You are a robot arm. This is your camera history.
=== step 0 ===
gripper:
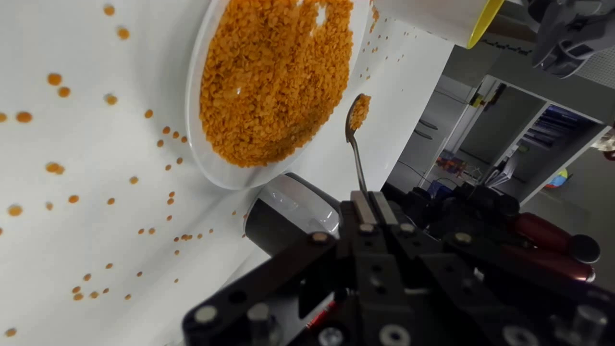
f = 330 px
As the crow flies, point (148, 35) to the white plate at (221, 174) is 10.0 centimetres.
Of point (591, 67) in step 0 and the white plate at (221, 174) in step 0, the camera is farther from point (591, 67) in step 0.
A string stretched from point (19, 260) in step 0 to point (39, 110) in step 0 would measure 7.6 centimetres.
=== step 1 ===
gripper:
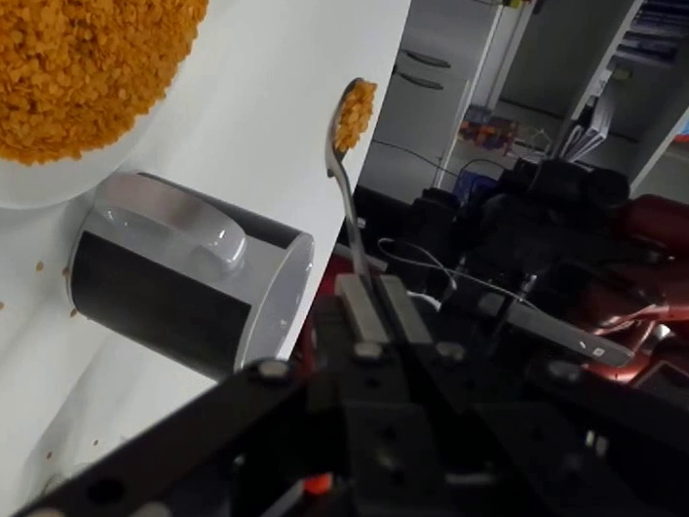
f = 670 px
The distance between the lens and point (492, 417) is 10.6 centimetres.
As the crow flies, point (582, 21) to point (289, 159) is 231.5 centimetres.
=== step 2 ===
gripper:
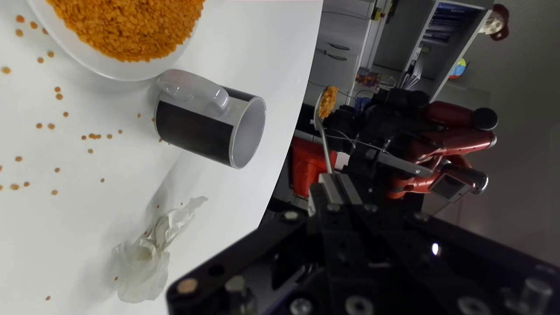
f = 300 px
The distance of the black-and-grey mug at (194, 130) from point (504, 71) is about 312.8 centimetres.
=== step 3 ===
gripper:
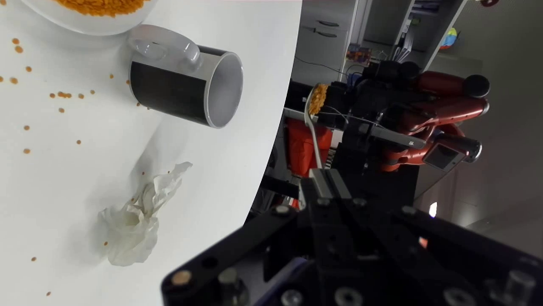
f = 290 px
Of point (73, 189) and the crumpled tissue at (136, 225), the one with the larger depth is the crumpled tissue at (136, 225).
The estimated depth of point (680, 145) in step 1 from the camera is 302.4 centimetres.
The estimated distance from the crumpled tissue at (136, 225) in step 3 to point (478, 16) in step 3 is 305.8 centimetres.
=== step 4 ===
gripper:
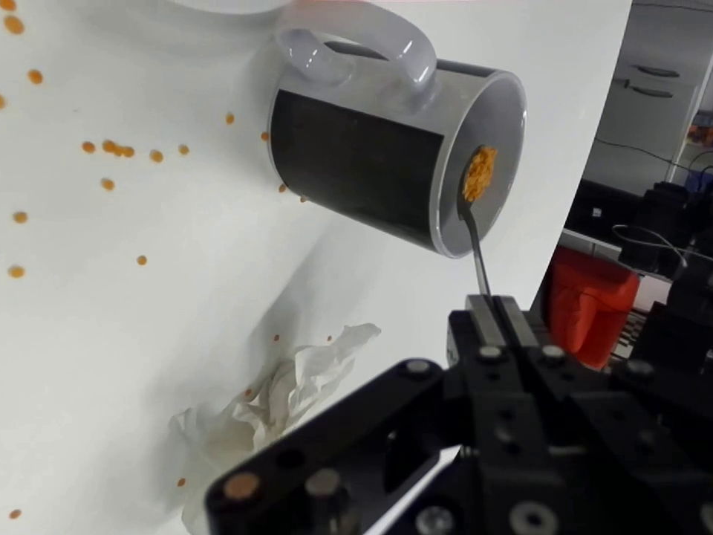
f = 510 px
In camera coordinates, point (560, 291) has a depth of 371.1 centimetres.
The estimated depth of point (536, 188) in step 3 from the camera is 297.9 centimetres.
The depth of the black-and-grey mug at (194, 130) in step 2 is 31.8 centimetres.
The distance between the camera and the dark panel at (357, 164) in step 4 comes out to 22.5 centimetres.
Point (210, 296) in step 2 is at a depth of 8.1 centimetres.
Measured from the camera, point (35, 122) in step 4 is 17.4 centimetres away.
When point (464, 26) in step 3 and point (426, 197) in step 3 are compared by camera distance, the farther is point (426, 197) in step 3.
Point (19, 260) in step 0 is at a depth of 15.2 centimetres.
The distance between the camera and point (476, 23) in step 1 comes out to 231.0 centimetres.
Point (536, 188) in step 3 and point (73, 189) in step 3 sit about 400.3 centimetres from each other.
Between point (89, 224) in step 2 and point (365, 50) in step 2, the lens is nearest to point (89, 224) in step 2.
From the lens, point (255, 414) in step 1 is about 10.7 centimetres away.
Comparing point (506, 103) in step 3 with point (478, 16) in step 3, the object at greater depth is point (506, 103) in step 3.
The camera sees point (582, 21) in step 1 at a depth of 259.4 centimetres.
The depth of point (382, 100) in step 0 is 49.9 centimetres.
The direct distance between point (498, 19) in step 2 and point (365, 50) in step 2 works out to 93.8 centimetres.
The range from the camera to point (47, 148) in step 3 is 25.5 centimetres.
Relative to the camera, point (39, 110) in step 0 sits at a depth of 12.7 centimetres.
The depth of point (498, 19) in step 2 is 204.6 centimetres.
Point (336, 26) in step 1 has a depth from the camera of 59.9 centimetres.
